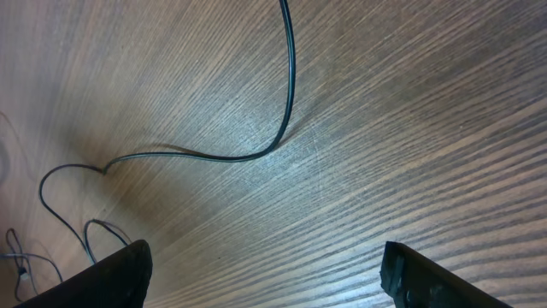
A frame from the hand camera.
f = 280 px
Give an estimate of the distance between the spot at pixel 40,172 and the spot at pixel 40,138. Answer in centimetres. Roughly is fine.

7

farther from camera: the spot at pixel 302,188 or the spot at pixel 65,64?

spot at pixel 65,64

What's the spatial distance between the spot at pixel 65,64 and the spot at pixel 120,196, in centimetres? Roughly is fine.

16

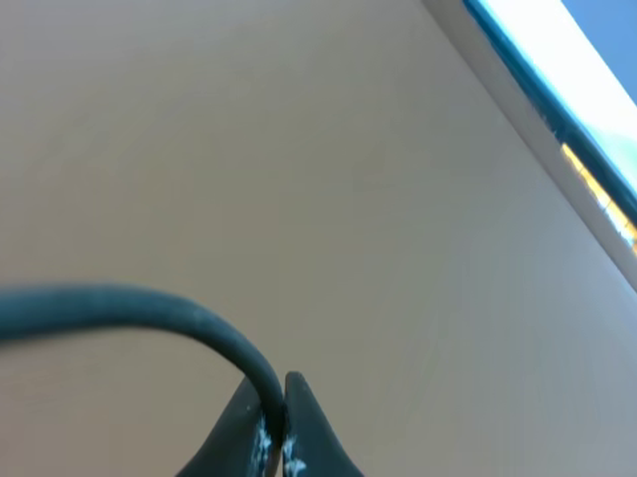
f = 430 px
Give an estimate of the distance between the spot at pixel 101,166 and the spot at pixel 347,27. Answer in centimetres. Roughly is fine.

25

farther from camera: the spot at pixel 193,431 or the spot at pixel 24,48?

spot at pixel 193,431

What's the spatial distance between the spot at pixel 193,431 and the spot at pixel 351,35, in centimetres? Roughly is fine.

41

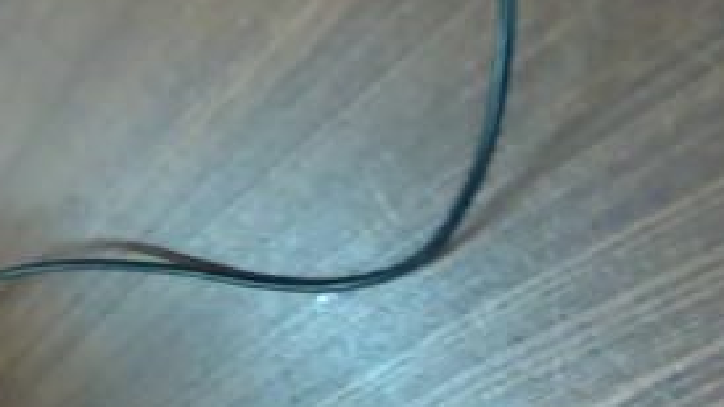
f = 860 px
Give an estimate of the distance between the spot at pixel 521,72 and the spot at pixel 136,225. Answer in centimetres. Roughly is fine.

14

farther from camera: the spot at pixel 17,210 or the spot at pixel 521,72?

spot at pixel 17,210

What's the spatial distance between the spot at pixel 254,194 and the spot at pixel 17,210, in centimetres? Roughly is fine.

12

